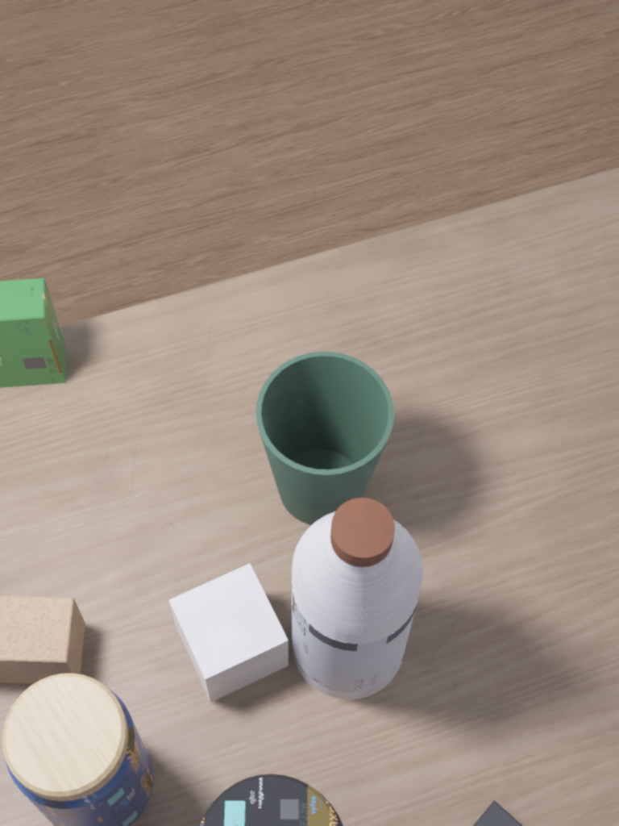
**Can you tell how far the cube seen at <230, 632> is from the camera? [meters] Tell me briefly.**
0.727 meters, roughly.

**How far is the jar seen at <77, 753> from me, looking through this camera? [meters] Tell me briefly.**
Looks like 0.626 meters.

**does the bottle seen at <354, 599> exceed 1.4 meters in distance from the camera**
Nope.

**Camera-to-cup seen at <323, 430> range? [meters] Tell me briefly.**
Roughly 0.811 meters from the viewpoint.

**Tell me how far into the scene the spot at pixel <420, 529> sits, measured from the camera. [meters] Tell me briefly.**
It's 0.810 meters away.

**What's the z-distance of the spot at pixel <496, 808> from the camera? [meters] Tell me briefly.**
I'd estimate 0.722 meters.

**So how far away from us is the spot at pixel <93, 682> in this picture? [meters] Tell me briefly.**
Maybe 0.642 meters.

